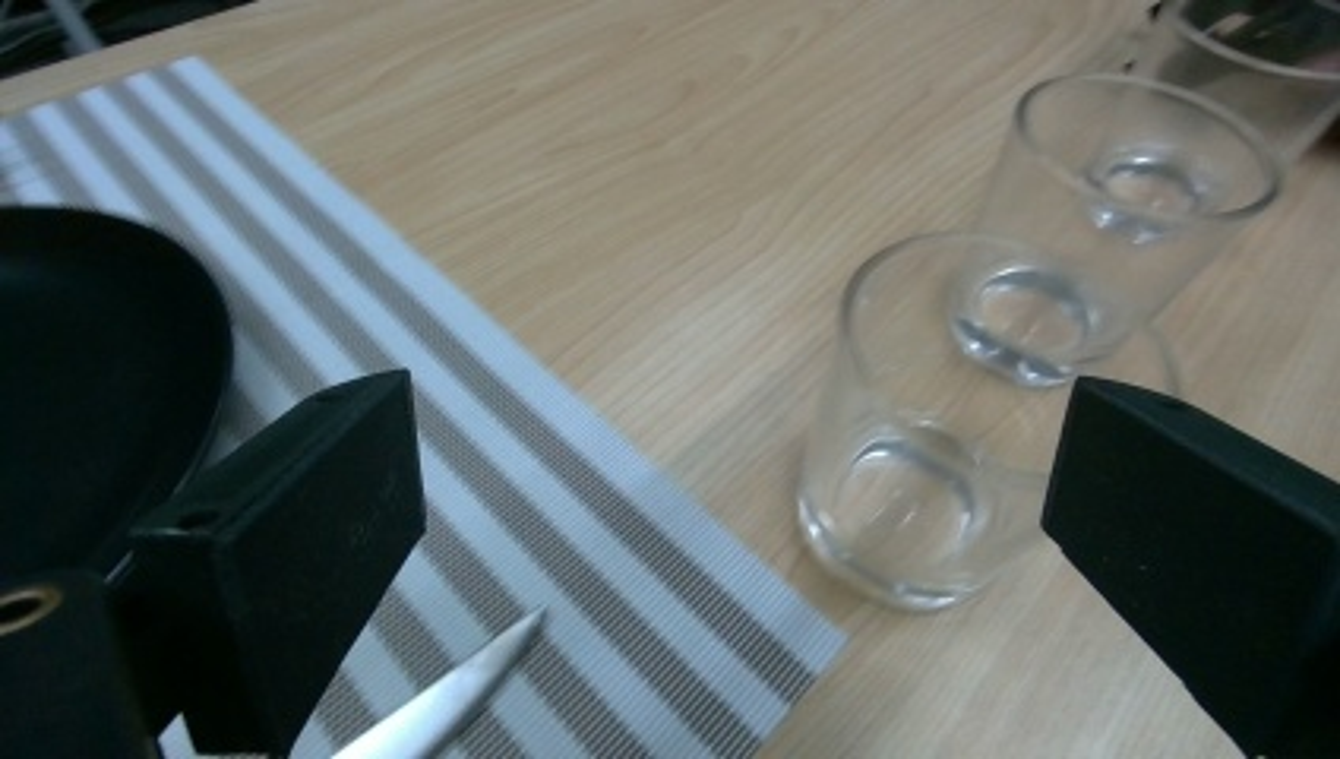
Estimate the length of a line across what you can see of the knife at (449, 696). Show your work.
Real span ≈ 1.4 cm
Edges: (437, 680), (468, 723)
Span in the image = √((468 - 437)² + (723 - 680)²) = 53 px
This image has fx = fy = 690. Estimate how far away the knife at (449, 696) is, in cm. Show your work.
Distance from the camera = focal length × real span / span in the image = 690 × 1.4 / 53 = 18.2 cm
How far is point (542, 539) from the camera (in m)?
0.21
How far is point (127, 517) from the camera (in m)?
0.19
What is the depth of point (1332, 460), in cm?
23.5
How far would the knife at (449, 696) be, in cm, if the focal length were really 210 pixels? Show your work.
Distance from the camera = focal length × real span / span in the image = 210 × 1.4 / 53 = 5.5 cm
